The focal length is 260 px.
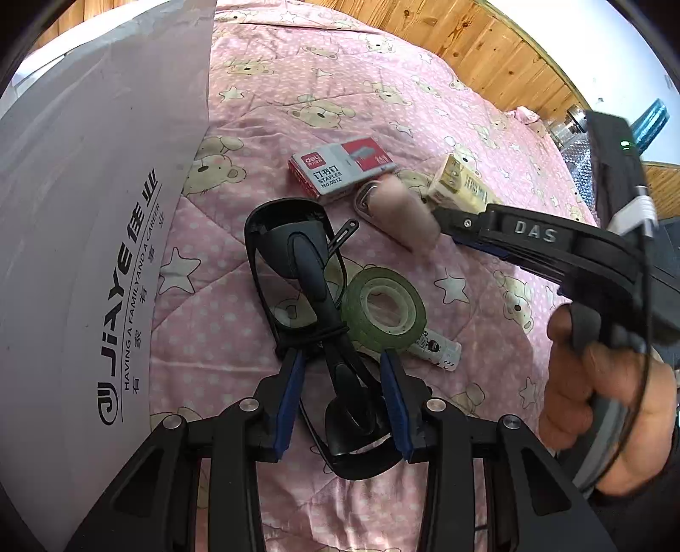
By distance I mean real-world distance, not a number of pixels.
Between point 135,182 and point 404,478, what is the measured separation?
19.9 centimetres

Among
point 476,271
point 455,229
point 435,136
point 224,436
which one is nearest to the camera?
point 224,436

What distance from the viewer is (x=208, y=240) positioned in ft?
0.439

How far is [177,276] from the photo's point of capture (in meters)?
0.120

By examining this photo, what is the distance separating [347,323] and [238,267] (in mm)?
66

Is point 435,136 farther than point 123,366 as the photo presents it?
Yes

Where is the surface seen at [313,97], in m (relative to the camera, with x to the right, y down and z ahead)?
(-0.027, -0.195, 0.214)

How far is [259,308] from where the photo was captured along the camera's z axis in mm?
132

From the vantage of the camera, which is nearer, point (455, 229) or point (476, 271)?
point (455, 229)

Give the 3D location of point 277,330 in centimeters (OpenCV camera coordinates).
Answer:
(-3.1, 2.1, 12.6)

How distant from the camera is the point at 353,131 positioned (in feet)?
0.680

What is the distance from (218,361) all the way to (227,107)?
0.686ft

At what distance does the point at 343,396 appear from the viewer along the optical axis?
0.347 ft

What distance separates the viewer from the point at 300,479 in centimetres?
10.6

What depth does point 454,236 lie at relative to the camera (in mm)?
165

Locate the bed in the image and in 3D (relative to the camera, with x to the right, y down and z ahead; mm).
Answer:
[383,85], at (57, -271, 269)

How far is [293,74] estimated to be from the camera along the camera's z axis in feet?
0.729

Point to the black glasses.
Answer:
(306, 297)

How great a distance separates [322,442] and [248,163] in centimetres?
17.9
